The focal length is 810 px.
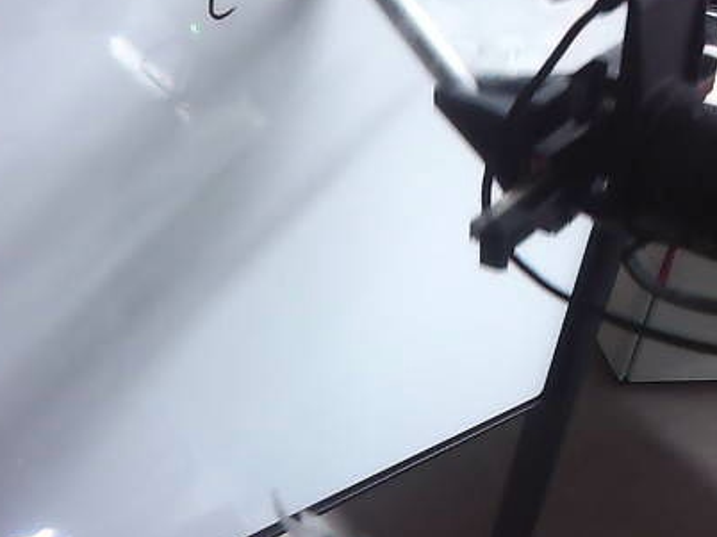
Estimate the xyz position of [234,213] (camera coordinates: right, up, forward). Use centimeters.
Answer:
(-6.8, 3.1, 45.3)

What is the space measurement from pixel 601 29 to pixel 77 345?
0.38m

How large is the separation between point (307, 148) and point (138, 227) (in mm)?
101

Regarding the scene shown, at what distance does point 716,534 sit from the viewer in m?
1.53

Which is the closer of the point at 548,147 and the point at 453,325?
the point at 548,147

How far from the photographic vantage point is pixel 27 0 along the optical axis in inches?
13.35

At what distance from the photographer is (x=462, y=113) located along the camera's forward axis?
36.2cm

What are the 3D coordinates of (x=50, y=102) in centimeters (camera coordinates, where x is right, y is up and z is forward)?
(-13.5, 7.3, 36.7)

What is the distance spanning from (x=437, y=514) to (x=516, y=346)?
92.7cm

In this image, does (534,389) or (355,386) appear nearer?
(355,386)

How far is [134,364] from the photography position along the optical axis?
0.47m

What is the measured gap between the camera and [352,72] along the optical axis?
446mm

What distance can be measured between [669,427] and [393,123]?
151.8 centimetres

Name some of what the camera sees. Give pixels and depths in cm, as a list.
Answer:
- marker pen (398,4): 43.7 cm
- whiteboard (100,314): 44.2 cm

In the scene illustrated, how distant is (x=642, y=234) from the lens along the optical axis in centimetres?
31.0

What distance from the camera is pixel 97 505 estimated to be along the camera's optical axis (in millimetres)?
516

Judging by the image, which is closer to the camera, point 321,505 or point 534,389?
point 321,505

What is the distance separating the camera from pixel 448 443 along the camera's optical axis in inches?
28.44
